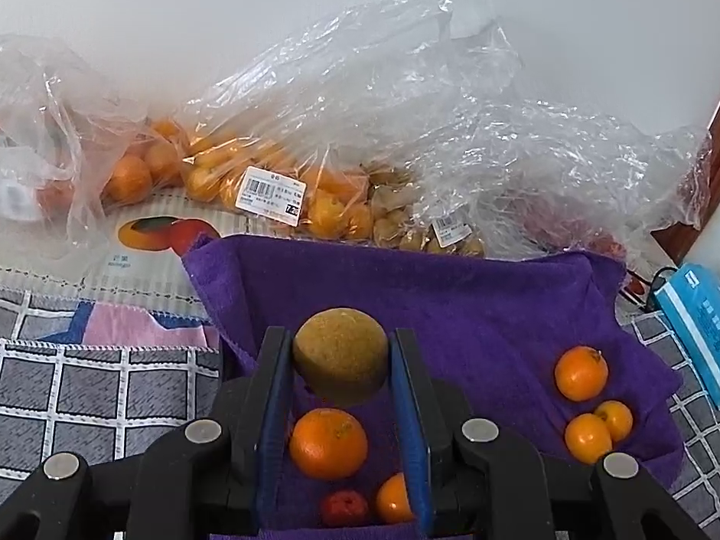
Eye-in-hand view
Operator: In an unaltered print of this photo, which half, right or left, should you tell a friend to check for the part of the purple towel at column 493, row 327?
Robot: right
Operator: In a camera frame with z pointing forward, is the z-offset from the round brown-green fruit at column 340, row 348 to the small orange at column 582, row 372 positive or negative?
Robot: positive
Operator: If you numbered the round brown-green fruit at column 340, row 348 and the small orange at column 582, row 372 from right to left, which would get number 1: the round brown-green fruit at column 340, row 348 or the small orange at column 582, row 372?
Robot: the small orange
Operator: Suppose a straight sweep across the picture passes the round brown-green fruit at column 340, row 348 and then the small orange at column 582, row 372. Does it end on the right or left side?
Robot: right
